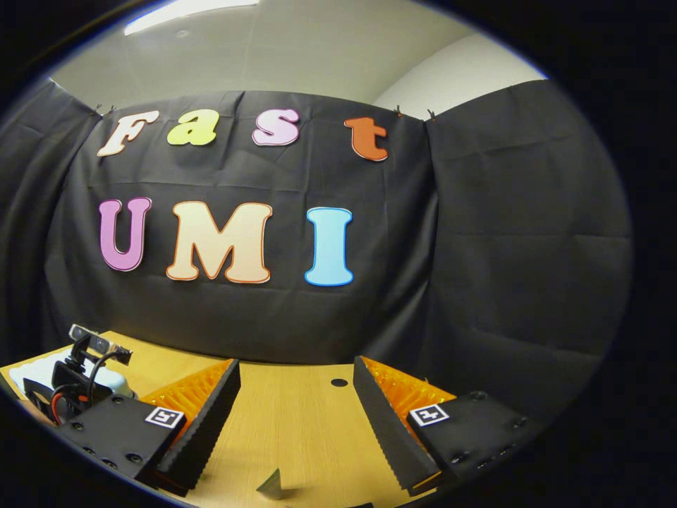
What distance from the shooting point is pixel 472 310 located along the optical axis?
73.6 cm

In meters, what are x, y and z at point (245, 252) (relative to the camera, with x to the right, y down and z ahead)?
(-0.305, -0.008, 0.694)

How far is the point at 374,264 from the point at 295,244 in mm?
298

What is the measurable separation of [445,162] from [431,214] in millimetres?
327

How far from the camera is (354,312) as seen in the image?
2.579ft

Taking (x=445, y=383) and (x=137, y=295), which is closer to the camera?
(x=137, y=295)

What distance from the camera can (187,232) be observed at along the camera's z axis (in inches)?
24.97

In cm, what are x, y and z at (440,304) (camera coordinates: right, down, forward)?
(44.6, 23.6, 87.8)

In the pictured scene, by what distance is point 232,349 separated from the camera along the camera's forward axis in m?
0.667

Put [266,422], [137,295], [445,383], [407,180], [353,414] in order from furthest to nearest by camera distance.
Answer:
[407,180], [445,383], [137,295], [353,414], [266,422]

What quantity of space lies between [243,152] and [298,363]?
0.928m

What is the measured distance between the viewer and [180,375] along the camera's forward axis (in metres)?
0.481

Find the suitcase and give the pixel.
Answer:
(51,368)

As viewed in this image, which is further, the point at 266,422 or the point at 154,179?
the point at 154,179

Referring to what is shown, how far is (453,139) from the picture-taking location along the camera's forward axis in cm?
89.2

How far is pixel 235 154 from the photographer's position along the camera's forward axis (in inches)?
28.10

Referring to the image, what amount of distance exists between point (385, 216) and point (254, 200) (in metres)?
0.494

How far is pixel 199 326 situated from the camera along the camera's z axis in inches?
25.03
